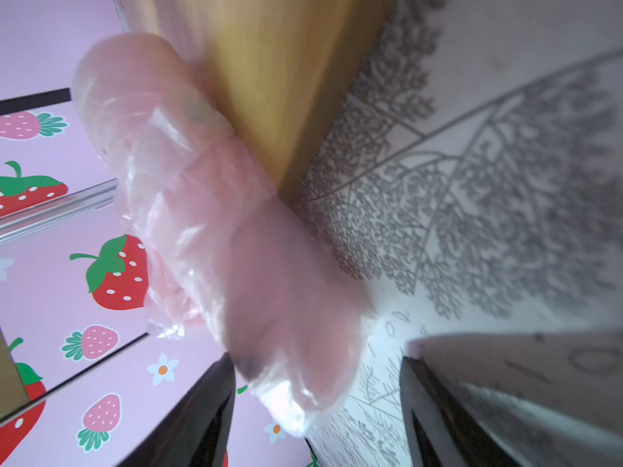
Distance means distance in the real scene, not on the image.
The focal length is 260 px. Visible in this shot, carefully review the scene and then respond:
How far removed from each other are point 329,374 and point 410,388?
2.6cm

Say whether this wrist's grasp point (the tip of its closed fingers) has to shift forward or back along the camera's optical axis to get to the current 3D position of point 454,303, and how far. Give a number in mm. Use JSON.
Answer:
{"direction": "back", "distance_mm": 27}

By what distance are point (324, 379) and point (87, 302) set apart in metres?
0.720

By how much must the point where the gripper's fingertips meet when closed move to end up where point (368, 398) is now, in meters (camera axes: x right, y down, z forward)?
(0.033, 0.044, 0.064)

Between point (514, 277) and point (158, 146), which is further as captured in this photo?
point (158, 146)

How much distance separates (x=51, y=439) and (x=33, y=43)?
659 mm

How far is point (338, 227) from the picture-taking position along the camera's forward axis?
101mm

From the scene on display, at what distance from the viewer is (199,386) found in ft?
0.254

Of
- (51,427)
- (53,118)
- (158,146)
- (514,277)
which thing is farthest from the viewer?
(51,427)

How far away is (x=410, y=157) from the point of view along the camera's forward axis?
0.061 m

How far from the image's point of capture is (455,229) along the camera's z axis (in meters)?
0.059

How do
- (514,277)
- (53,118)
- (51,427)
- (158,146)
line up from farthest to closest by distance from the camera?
1. (51,427)
2. (53,118)
3. (158,146)
4. (514,277)

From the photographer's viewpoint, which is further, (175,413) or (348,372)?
(348,372)

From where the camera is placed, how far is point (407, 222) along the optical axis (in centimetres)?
7.0

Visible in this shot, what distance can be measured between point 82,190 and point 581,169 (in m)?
0.803

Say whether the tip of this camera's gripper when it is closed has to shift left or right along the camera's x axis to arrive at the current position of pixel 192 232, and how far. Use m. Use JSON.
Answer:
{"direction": "left", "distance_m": 0.042}

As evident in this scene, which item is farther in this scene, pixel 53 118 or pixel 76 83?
pixel 53 118

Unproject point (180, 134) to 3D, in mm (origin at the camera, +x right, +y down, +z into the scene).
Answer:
(-45, -32, 89)

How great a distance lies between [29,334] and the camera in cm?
54.9

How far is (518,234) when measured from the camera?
0.049 m

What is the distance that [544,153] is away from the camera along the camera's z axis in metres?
0.040

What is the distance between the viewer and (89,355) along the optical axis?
0.577 meters

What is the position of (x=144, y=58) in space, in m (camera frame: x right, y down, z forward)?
(-0.062, -0.060, 0.096)

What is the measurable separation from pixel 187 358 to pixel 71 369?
0.223 metres

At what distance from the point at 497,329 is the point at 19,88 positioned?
554 millimetres

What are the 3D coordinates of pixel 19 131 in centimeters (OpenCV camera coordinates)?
(-44.8, -14.6, 40.5)

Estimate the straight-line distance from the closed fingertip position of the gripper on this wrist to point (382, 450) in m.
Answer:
0.134
